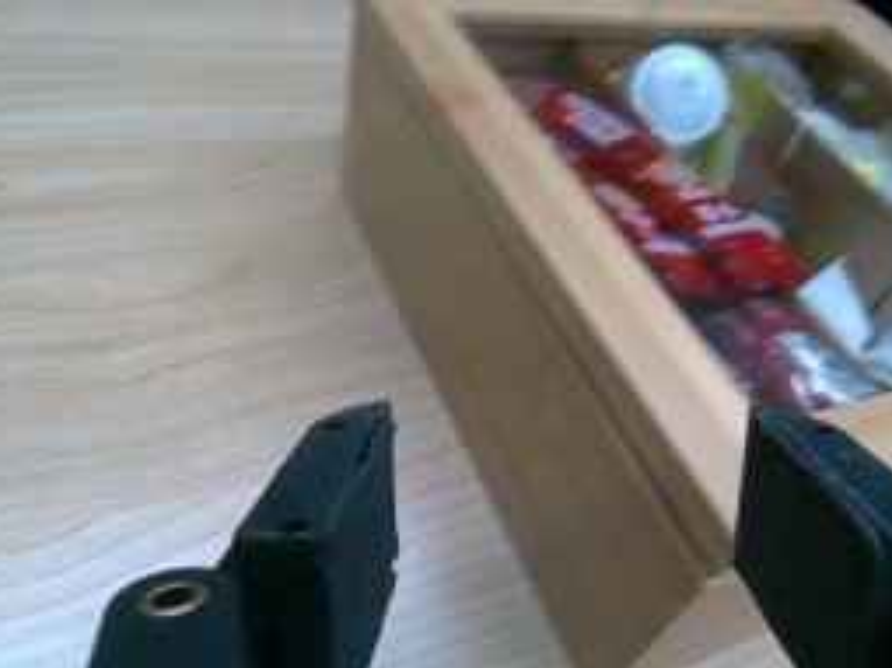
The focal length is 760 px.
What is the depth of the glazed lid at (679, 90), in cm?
28.7
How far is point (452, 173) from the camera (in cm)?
22.1
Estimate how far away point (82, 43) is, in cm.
34.5
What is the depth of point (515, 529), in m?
0.23
